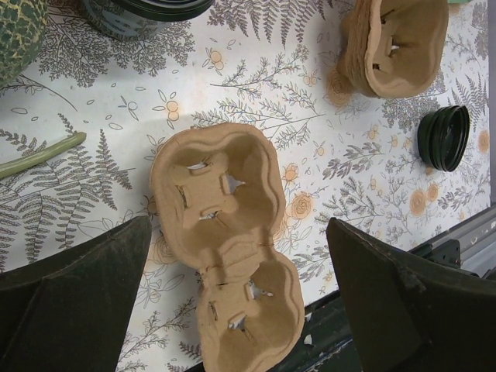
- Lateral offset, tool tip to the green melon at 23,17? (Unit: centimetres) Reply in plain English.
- To line the gripper up with the green melon at 23,17, it needs to move 9.5 cm left.
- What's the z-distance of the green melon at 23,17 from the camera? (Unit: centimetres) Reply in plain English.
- The range from the camera to the green melon at 23,17 is 13.2 cm.
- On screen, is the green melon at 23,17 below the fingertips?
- No.
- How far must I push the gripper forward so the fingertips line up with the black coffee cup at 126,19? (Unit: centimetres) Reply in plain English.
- The along-axis distance from the fingertips to the black coffee cup at 126,19 works out to 10.5 cm.
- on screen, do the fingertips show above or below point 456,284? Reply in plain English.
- The fingertips appear above point 456,284 in the frame.
